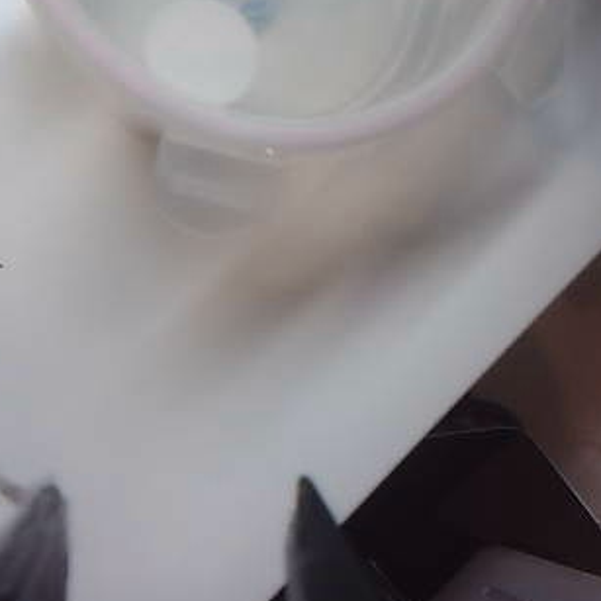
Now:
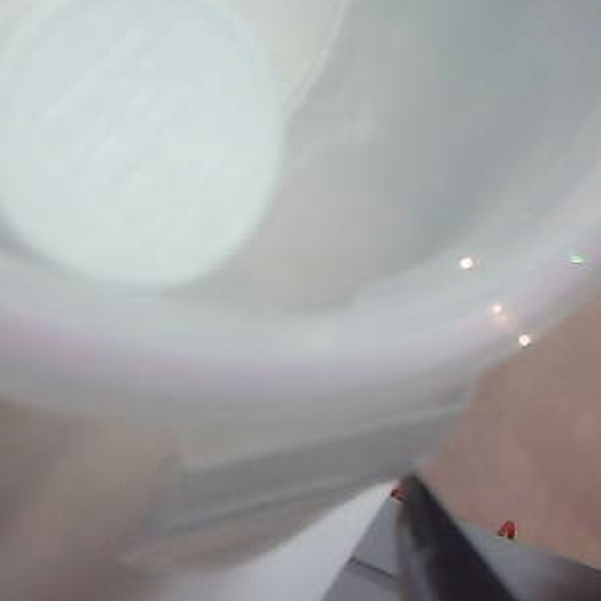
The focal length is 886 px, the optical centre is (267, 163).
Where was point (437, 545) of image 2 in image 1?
on the gripper
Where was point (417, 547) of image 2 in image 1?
on the gripper
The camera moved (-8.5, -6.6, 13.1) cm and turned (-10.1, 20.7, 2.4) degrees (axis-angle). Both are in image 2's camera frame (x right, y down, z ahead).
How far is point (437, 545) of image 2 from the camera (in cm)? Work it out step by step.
Match in image 1: it moves with the camera, so can't triangulate
Estimated depth ≈ 8.3 cm
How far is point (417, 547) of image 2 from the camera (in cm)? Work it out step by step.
Match in image 1: it moves with the camera, so can't triangulate
Estimated depth ≈ 8.5 cm
